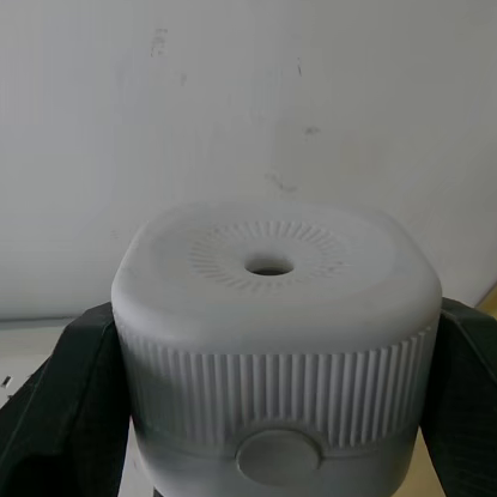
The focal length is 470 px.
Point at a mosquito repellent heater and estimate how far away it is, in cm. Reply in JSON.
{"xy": [277, 323], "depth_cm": 6.7}
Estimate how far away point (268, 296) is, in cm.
7.2
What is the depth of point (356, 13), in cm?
17.6
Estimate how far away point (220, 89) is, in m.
0.187
